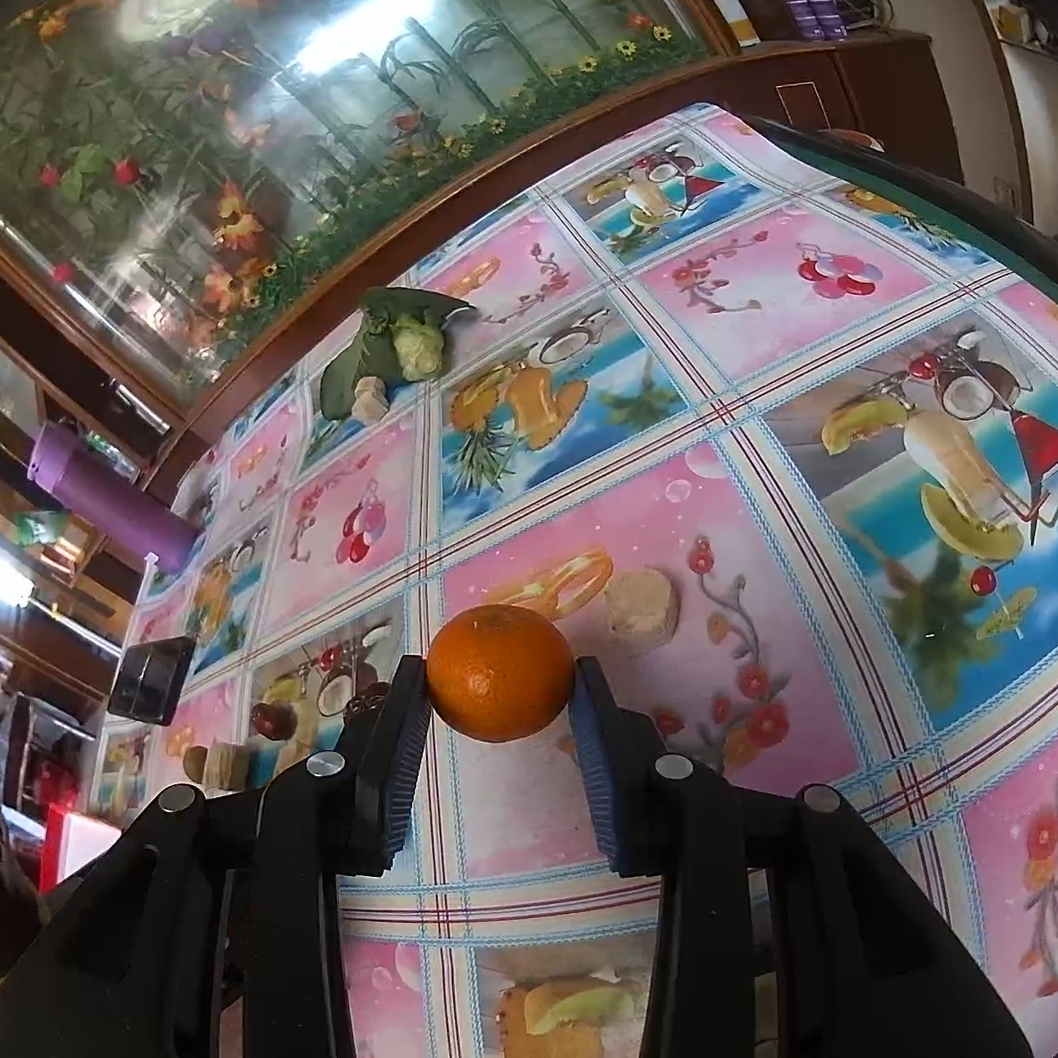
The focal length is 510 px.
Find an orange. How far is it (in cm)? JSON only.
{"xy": [499, 674], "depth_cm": 10.8}
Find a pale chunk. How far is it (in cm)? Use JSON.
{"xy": [642, 603], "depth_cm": 16.0}
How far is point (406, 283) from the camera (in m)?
0.420
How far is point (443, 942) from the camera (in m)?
0.127
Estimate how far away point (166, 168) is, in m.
0.796
